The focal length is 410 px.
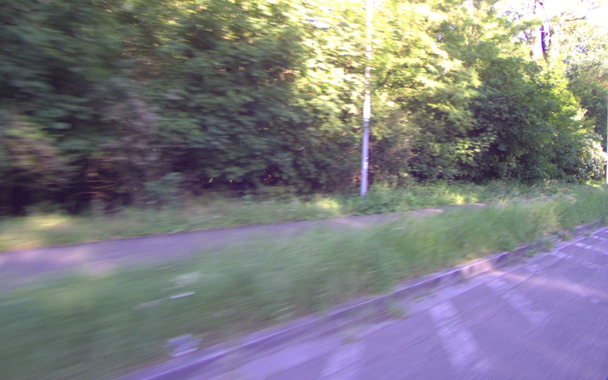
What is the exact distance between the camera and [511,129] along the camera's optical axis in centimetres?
1820

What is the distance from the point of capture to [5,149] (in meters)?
6.86

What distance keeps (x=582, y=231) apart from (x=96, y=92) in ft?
38.5

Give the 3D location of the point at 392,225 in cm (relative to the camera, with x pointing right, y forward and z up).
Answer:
(144, 671, -56)

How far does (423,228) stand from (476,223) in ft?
4.49

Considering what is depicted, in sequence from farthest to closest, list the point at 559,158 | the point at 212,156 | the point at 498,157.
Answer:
the point at 559,158, the point at 498,157, the point at 212,156

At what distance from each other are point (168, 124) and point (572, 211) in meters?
10.2

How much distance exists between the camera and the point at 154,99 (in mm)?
8359

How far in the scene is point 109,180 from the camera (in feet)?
29.9

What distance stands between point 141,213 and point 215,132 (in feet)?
7.23

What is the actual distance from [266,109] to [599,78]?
161 ft

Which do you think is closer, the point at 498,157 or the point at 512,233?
the point at 512,233

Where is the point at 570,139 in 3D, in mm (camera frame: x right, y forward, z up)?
(16310, 25215, 3003)

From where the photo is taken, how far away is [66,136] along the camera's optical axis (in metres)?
7.56

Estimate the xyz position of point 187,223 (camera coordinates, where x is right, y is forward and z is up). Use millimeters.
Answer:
(-2239, 7898, -620)

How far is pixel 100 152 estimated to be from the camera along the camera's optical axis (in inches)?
340

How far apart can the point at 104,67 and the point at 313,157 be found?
5.85 m

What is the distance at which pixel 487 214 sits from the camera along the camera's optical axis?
7.90 meters

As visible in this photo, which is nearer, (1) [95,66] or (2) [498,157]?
(1) [95,66]

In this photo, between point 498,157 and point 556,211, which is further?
point 498,157

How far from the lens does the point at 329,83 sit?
33.2 feet

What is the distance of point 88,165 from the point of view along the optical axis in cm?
851

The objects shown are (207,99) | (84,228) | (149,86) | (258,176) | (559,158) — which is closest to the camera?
(84,228)
